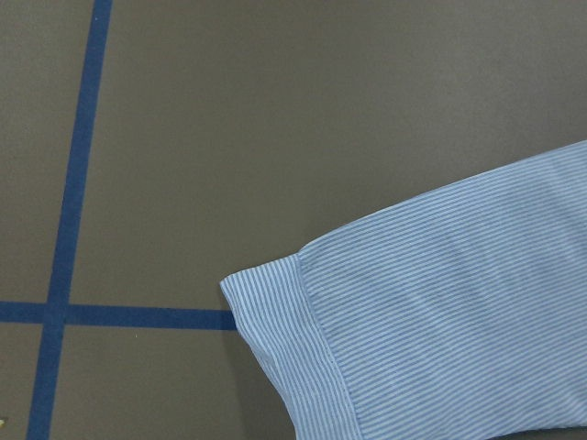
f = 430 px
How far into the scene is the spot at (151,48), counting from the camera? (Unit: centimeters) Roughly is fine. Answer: It's roughly 24 centimeters from the lens.
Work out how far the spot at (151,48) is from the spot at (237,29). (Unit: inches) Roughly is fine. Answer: Approximately 2 inches.
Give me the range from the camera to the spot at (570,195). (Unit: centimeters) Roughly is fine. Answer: 26 centimeters from the camera.
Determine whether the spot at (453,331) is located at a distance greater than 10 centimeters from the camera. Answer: Yep
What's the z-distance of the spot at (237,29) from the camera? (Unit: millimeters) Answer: About 251 millimeters from the camera.
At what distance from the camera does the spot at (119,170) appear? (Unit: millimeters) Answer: 226 millimeters from the camera.
